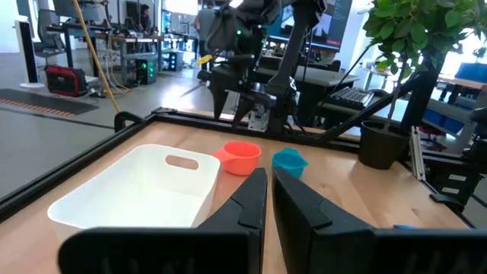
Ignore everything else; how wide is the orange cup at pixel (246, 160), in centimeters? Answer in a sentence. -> For the orange cup at pixel (246, 160), the width is 9 centimeters.
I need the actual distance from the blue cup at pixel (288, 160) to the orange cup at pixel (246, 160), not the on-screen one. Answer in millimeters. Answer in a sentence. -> A straight line from the blue cup at pixel (288, 160) to the orange cup at pixel (246, 160) would be 99 millimeters long.
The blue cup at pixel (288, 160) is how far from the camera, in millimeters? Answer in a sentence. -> The range from the camera to the blue cup at pixel (288, 160) is 533 millimeters.
